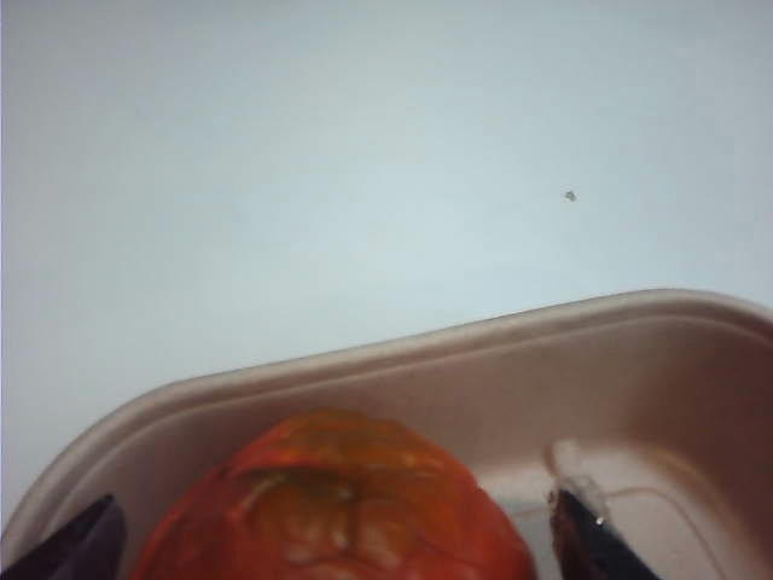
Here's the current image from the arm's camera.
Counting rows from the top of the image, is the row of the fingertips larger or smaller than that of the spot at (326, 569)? smaller
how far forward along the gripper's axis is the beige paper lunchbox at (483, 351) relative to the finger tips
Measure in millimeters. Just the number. 48
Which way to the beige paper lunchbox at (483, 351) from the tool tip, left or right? right
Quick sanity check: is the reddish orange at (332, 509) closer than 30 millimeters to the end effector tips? yes
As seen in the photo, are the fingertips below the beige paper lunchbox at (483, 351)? yes
